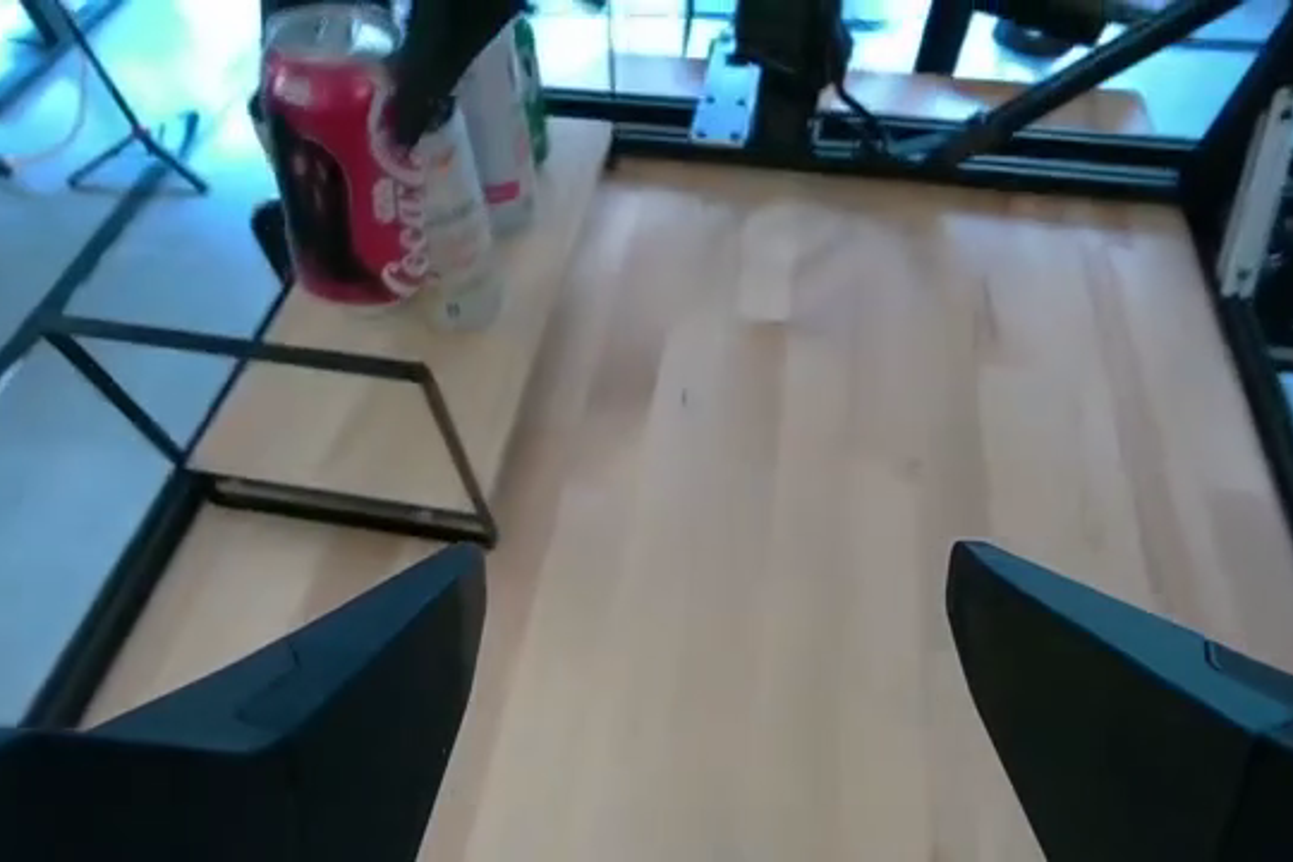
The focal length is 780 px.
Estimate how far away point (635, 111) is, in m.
0.75
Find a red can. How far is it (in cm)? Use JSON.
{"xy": [350, 178], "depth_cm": 33.0}
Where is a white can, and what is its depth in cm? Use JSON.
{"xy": [489, 92], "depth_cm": 50.6}
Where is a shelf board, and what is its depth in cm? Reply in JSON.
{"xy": [312, 429], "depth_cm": 50.4}
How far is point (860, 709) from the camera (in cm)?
43.6
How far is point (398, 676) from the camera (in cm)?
7.8
